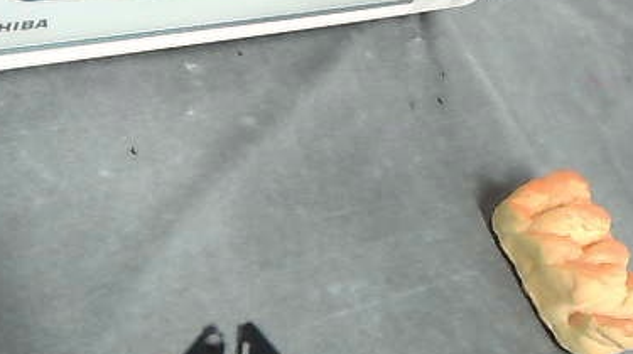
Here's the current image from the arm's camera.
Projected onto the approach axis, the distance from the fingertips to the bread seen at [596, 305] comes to 0.245 metres.
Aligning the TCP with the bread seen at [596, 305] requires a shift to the right.
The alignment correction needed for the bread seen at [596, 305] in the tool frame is 0.195 metres to the right and 0.144 metres down.
